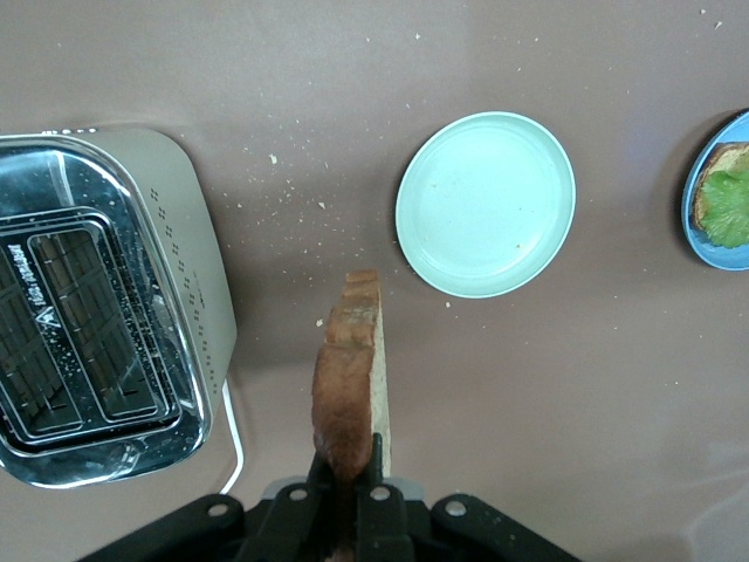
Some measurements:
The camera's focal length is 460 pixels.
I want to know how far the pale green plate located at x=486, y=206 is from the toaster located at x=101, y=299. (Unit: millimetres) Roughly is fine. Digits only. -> 374
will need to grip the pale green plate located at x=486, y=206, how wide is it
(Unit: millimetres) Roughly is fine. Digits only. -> 198
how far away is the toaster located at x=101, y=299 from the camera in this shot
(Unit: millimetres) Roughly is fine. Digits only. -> 337
